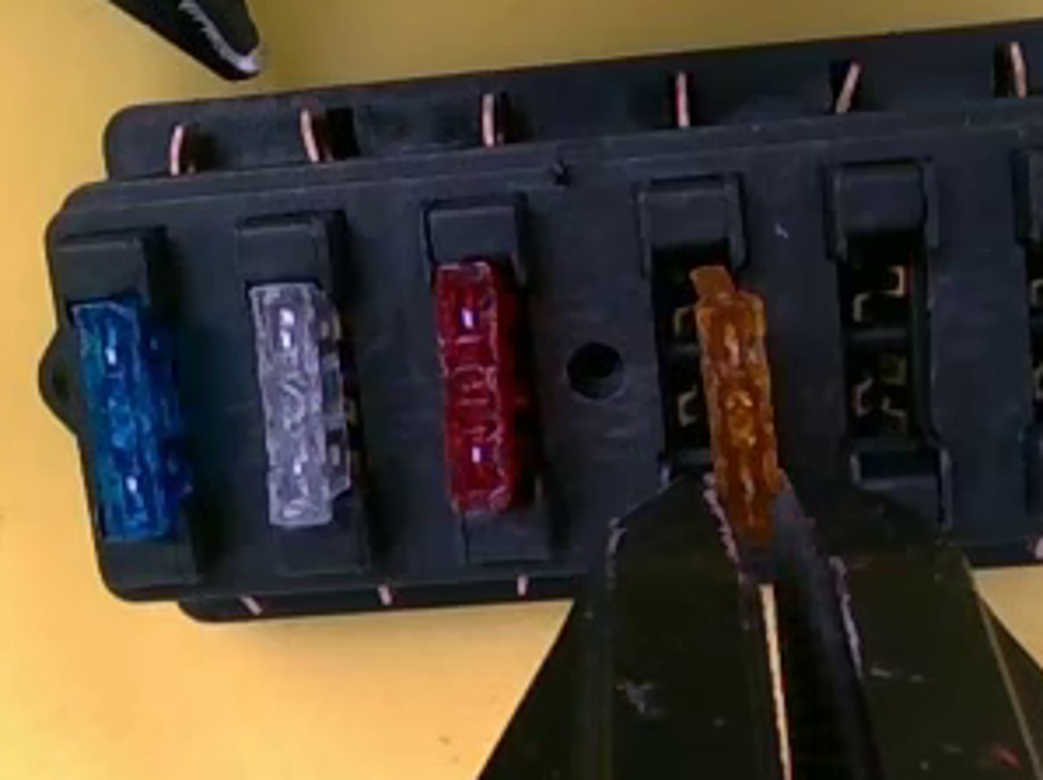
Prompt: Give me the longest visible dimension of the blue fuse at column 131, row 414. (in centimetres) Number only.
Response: 2.0

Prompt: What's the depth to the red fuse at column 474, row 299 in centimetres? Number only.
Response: 10.5

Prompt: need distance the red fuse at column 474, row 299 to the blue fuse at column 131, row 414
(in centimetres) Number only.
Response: 3.0

